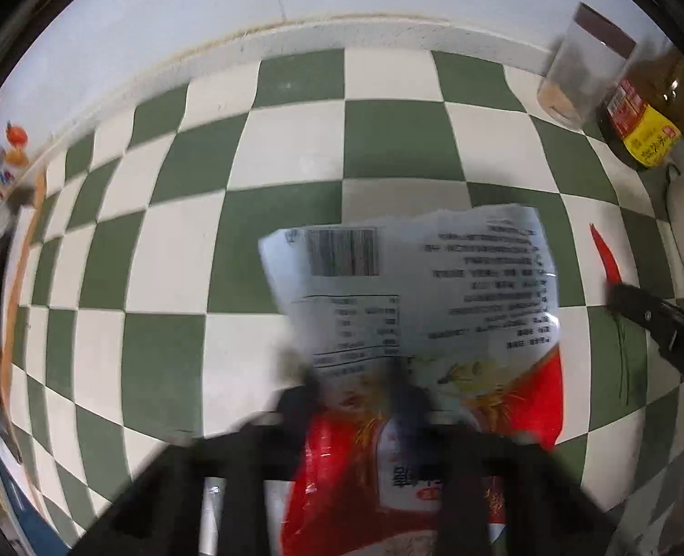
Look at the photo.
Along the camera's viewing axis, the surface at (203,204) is 16.8 centimetres out.
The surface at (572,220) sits 13.3 centimetres from the camera.
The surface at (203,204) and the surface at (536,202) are 21.2 centimetres apart.
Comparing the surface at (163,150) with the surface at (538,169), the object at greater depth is the surface at (163,150).
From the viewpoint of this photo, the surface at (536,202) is 13.9 centimetres away.
